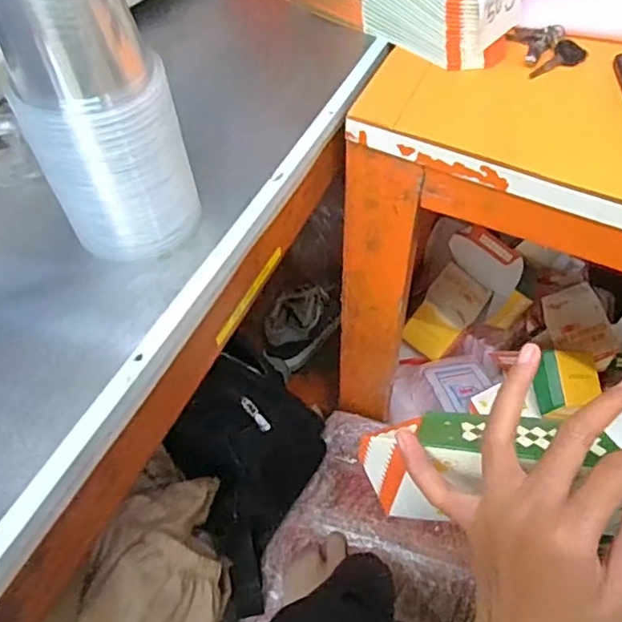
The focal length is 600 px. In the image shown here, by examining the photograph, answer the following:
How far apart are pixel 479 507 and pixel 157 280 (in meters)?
0.271

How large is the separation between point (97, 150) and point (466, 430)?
28.4cm

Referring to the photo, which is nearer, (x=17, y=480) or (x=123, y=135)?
(x=17, y=480)

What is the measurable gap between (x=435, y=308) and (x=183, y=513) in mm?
598

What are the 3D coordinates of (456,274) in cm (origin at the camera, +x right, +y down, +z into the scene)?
(29.5, -7.2, 116.1)

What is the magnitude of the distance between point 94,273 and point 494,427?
1.013 ft

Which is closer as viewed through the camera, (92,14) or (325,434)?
(92,14)

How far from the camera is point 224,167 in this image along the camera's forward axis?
51.6 cm

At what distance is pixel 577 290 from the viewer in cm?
105.9

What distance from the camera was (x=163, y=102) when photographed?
0.405 m

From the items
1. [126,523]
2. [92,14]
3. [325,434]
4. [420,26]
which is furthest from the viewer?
[325,434]

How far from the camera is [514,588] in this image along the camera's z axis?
0.829 feet

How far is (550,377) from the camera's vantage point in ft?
3.005

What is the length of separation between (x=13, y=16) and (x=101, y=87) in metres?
0.054

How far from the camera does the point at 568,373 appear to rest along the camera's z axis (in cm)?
91.7

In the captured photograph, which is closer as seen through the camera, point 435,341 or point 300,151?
point 300,151

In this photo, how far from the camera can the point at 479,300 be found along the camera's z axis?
44.72 inches

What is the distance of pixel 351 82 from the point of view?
57.2 centimetres

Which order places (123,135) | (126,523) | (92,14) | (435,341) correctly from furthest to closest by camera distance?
(435,341) → (126,523) → (123,135) → (92,14)

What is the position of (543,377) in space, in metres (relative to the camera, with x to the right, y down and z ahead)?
(0.378, 0.109, 0.921)

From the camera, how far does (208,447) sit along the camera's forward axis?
0.766 m

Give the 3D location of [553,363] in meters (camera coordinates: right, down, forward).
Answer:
(0.392, 0.085, 0.915)

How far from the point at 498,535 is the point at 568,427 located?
0.058 meters
